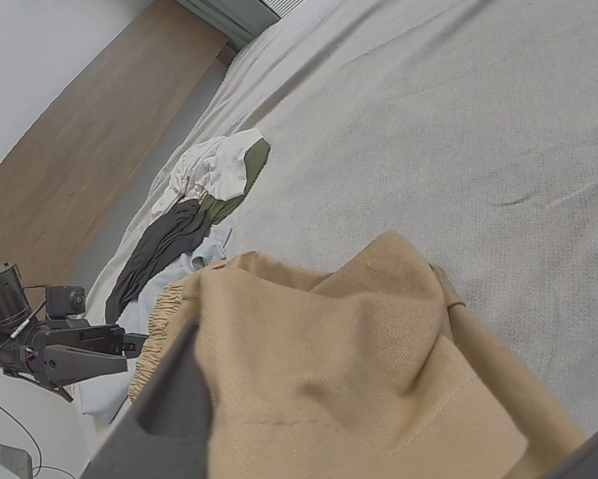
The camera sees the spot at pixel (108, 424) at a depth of 0.423 m.
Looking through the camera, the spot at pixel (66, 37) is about 0.803 m away.
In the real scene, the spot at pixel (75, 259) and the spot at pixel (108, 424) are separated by 0.619 m, point to point.
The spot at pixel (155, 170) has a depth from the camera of 1.028 m.
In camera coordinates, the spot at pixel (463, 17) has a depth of 0.311 m.
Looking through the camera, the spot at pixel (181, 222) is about 0.563 m away.
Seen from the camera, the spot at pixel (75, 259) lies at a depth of 0.830 m.
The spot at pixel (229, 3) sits 1.023 m from the camera.
